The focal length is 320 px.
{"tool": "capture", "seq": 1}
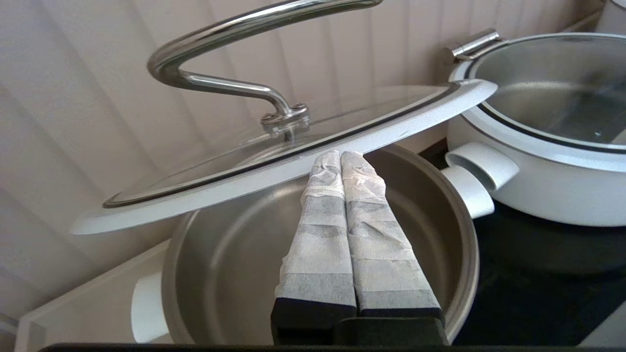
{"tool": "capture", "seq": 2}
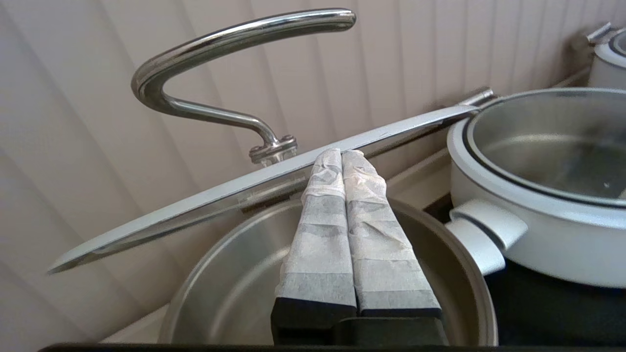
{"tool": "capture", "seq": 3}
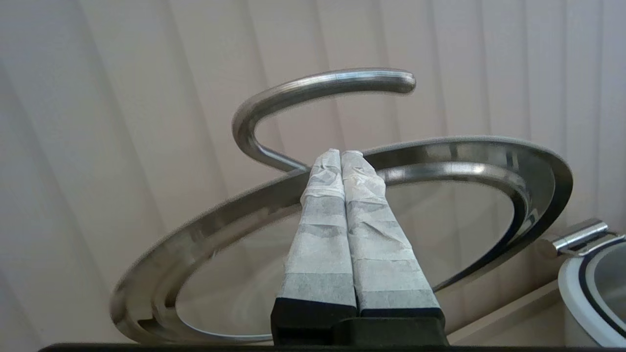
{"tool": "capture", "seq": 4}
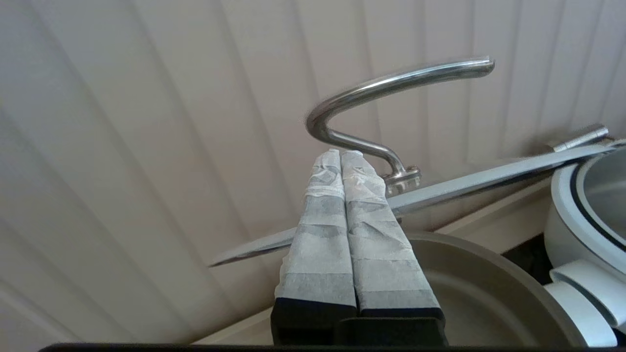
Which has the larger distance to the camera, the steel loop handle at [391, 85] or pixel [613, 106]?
pixel [613, 106]

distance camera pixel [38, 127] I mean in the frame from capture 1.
13.0 inches

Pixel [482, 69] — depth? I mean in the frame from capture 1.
18.4 inches

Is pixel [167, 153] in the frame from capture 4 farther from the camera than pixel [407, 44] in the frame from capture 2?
nope

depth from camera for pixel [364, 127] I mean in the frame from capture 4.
16.0 inches

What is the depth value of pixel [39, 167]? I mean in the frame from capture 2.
12.5 inches

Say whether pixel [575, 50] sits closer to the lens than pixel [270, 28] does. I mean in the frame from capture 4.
nope

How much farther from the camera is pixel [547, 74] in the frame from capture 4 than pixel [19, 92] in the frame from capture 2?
7.0 inches

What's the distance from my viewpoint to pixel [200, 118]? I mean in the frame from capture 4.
13.0 inches

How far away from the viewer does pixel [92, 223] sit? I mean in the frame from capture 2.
14.6 inches

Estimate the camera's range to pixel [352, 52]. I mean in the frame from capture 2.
16.3 inches

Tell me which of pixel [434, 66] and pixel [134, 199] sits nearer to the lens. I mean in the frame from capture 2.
pixel [134, 199]

